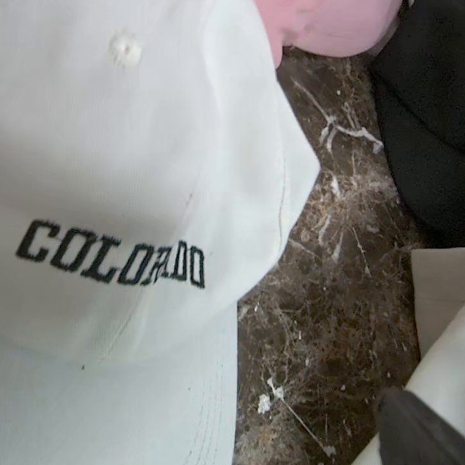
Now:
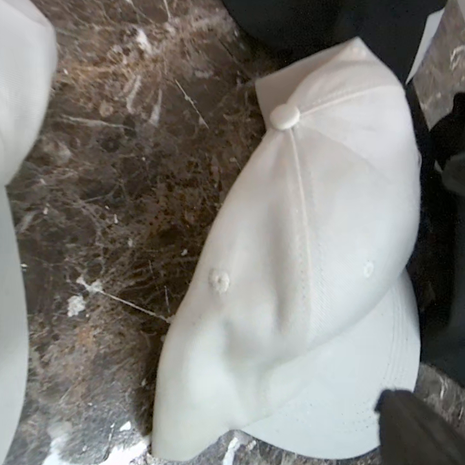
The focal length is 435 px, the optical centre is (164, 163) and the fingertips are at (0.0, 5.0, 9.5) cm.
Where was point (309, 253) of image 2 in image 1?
out of view
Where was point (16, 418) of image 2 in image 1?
out of view
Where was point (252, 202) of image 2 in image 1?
[453, 368]
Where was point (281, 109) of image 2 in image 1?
out of view
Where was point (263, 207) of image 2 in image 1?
[464, 377]
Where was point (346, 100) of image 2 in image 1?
out of view
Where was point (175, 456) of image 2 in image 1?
out of view
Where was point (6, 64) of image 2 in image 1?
[293, 182]
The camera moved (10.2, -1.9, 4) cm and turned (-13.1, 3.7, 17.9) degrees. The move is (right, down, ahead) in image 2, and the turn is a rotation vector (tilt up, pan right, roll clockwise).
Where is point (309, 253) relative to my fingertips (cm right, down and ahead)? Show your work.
In image 1: out of view, so can't triangulate
Depth ≈ 18.0 cm
Right of the camera ≈ 6.0 cm
Down from the camera ≈ 3.5 cm
Offset = (right, down, depth) - fingertips = (6.0, 3.5, 18.0) - (0.0, 5.0, 9.5) = (6.0, -1.5, 8.5) cm
Between the fingers? no
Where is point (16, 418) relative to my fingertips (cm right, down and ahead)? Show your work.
In image 1: out of view, so can't triangulate
Depth ≈ 17.1 cm
Right of the camera ≈ -5.8 cm
Down from the camera ≈ 9.4 cm
Offset = (right, down, depth) - fingertips = (-5.8, 9.4, 17.1) - (0.0, 5.0, 9.5) = (-5.8, 4.4, 7.6) cm
Between the fingers? no
